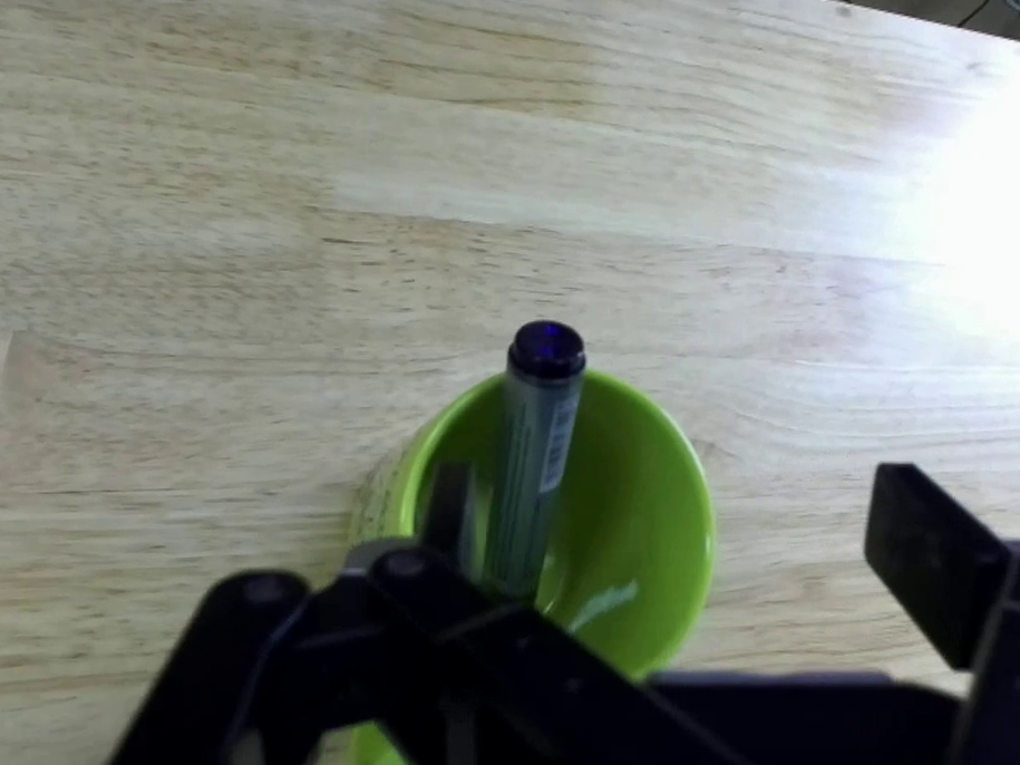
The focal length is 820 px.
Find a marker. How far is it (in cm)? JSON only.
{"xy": [549, 351], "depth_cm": 18.9}
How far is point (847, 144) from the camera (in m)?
0.396
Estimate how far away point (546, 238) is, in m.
0.329
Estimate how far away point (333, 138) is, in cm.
30.7
